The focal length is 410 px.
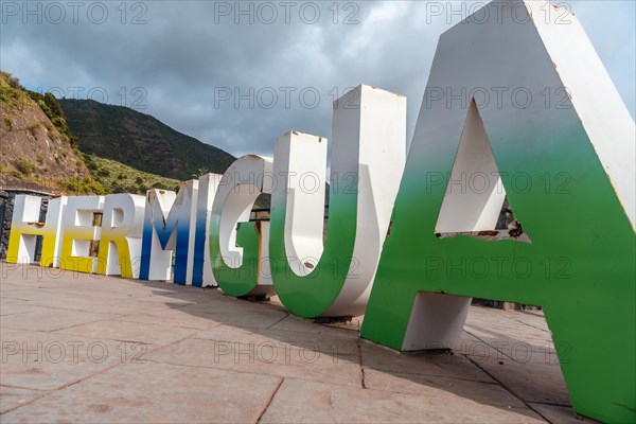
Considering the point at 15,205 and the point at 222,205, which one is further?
the point at 15,205

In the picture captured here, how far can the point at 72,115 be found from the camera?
71812 mm

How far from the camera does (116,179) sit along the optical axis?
4619cm

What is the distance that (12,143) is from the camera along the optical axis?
104 ft

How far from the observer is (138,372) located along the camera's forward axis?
8.46 feet

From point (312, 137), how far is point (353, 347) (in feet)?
11.2

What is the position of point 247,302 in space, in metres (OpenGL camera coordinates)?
(-1.23, -1.58, -7.20)

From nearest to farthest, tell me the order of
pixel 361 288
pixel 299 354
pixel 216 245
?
pixel 299 354 → pixel 361 288 → pixel 216 245

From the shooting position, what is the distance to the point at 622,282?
226 cm

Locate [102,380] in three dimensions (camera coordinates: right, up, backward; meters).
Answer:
(-1.25, -0.97, -2.39)

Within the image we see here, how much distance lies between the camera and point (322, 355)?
11.4ft

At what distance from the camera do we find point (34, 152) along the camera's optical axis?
1318 inches

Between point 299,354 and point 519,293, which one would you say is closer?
point 519,293

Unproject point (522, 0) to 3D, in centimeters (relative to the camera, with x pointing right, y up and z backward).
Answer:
(153, 158, -310)

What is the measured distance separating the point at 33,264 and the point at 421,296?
49.8 feet

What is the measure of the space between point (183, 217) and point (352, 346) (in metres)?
6.87

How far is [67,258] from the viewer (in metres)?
12.5

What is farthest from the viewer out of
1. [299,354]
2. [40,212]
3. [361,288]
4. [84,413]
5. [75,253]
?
[40,212]

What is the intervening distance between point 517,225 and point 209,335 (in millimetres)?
2886

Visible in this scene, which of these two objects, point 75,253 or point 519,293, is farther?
point 75,253

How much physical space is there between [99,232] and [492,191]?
37.4 ft

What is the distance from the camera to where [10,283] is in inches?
302

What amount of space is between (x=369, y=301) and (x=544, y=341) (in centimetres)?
309
